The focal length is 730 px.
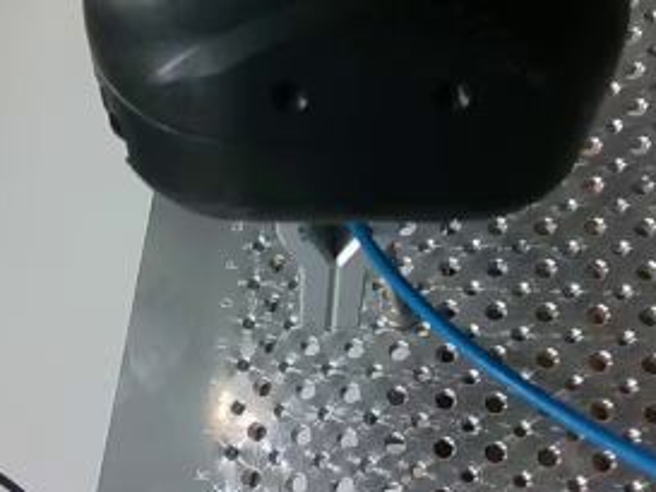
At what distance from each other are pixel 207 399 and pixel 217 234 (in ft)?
0.27

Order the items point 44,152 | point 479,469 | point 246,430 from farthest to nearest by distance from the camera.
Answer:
point 44,152, point 246,430, point 479,469

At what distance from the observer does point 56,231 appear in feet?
3.21

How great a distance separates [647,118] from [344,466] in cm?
20.6

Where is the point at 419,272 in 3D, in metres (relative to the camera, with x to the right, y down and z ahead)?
(0.041, 0.012, 0.333)

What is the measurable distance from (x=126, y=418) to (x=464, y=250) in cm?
17.4

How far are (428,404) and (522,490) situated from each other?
4.9 cm

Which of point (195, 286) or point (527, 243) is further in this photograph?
point (195, 286)

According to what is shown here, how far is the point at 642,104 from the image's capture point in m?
0.35

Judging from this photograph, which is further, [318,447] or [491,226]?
[491,226]

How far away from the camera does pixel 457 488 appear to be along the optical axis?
0.968 ft

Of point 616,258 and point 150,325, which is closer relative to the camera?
point 616,258

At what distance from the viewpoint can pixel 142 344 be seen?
13.60 inches

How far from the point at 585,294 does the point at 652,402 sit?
1.96 inches

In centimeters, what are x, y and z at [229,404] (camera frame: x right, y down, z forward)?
(-4.5, 7.2, 32.7)

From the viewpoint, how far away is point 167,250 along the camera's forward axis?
0.36 m

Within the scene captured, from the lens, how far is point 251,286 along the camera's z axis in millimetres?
347

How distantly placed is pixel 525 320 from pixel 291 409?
108mm

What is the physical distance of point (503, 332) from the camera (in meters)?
0.32

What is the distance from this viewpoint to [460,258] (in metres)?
0.33

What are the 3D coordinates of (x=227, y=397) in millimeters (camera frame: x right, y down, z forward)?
(-46, 69, 329)

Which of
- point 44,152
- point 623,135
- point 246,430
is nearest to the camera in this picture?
point 246,430

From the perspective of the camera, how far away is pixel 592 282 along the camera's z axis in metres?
0.32
